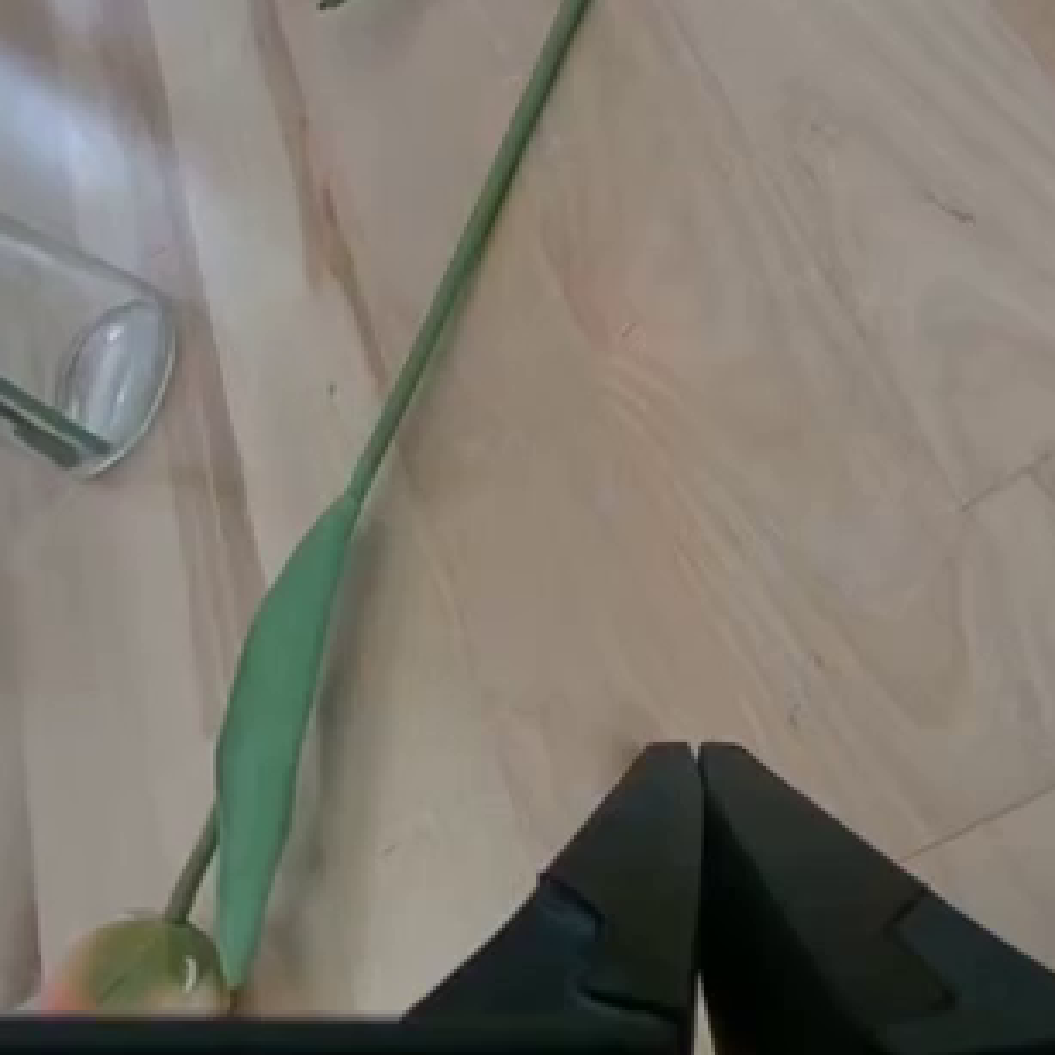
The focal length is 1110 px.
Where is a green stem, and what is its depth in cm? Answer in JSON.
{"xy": [472, 245], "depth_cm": 25.0}
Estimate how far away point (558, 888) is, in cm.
7.3
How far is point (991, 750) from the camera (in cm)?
16.4
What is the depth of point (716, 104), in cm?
22.6
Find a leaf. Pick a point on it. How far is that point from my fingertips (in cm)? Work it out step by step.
Where the fingertips would meet: pixel (705, 781), depth ≈ 10.9 cm
Leaf: pixel (283, 654), depth ≈ 22.9 cm
Forward = object depth - fingertip depth = 22.9 - 10.9 = 12.0 cm
Right of the fingertips ≈ -7.6 cm
Down from the fingertips ≈ -0.6 cm
Straight-line distance = √(forward² + right² + down²) = √(12.0² + (-7.6)² + (-0.6)²) = 14.2 cm
